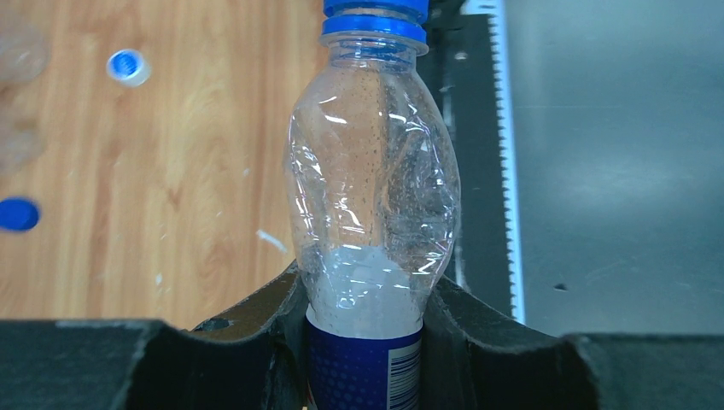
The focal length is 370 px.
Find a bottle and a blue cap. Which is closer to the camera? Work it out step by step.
Bottle: pixel (370, 162), depth: about 9.2 cm
Blue cap: pixel (19, 208), depth: about 31.8 cm
Comparison: 9.2 < 31.8
Answer: bottle
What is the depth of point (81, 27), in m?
0.358
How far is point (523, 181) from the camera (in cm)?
38.6
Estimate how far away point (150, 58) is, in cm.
36.1
